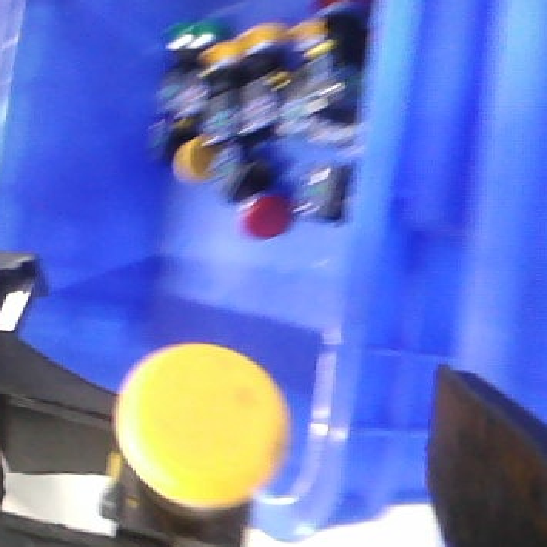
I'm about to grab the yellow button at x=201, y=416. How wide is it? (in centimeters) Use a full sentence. For the yellow button at x=201, y=416, the width is 3.7 cm.
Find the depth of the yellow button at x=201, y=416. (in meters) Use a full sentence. Along the camera's viewing axis, the yellow button at x=201, y=416 is 0.164 m out.
